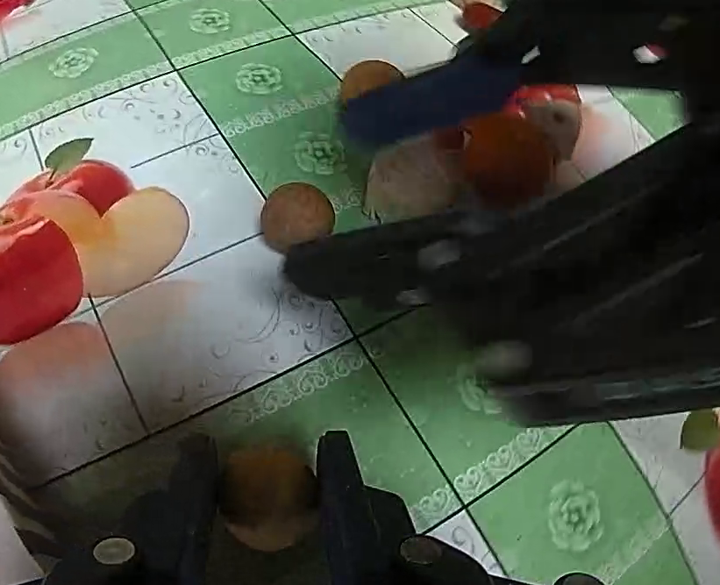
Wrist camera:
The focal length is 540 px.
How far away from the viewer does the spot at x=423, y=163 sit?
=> Depth: 176 millimetres.
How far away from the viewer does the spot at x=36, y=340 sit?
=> Depth: 145 millimetres.
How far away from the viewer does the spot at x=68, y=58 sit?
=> Depth: 207 millimetres.
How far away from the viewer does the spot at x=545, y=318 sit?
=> Depth: 82 millimetres.
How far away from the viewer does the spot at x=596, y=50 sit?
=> Depth: 121 millimetres.
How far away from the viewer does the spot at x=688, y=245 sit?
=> Depth: 73 millimetres.
